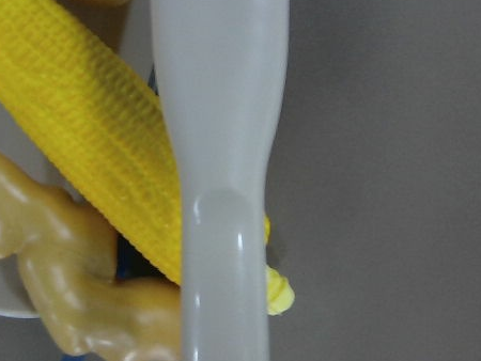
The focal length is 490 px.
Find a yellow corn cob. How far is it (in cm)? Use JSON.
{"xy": [87, 110], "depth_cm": 18.5}
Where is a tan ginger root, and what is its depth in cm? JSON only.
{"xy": [125, 322], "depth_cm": 21.3}
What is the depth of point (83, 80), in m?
0.184
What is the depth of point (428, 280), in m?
0.237
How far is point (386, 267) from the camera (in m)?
0.237
